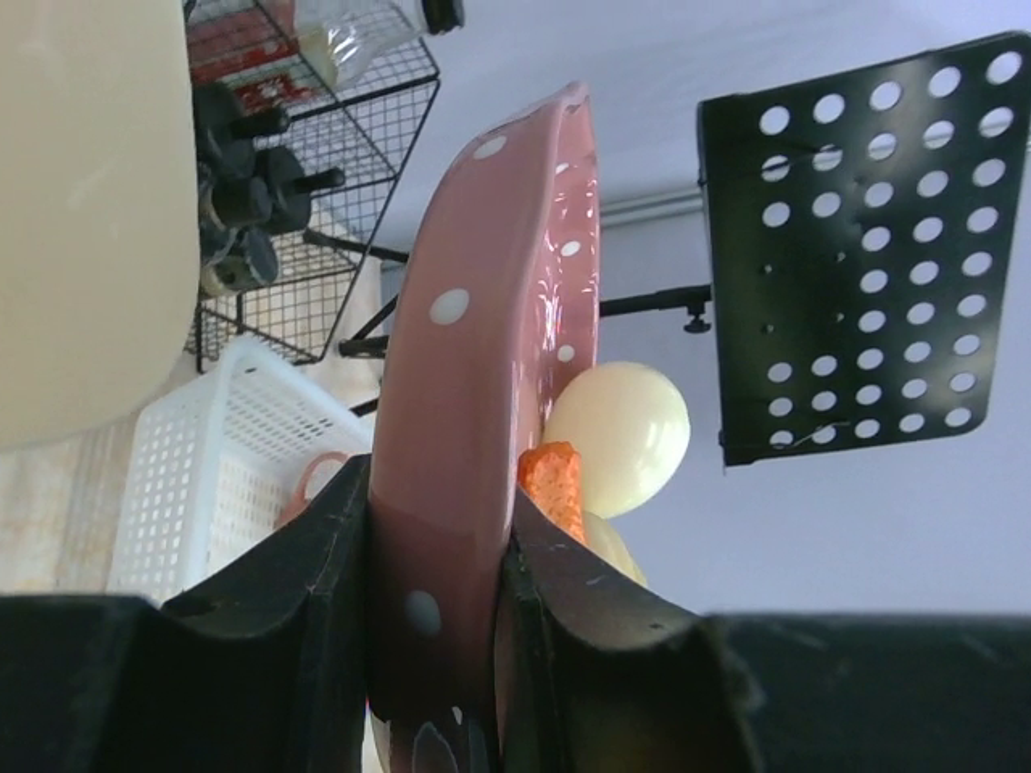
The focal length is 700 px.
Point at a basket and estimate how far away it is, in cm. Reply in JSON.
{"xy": [211, 422], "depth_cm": 45.1}
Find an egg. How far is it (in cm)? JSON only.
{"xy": [621, 414], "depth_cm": 23.7}
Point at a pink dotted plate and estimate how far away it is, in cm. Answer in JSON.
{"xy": [496, 321], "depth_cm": 10.6}
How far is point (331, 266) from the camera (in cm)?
88.0
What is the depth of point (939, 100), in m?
0.572
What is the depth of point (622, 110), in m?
0.793
